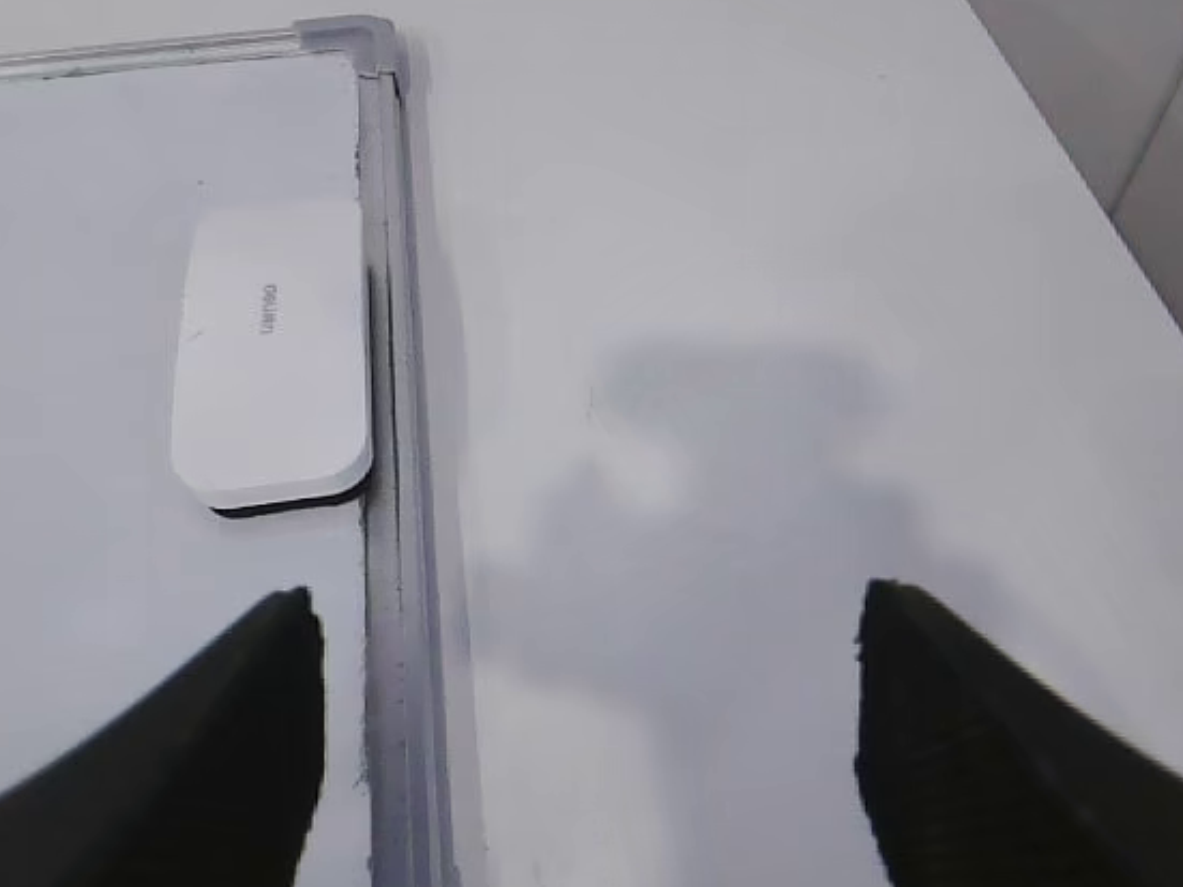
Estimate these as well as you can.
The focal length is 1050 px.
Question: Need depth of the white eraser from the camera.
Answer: 34.0cm.

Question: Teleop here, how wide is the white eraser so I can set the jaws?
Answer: 6.2cm.

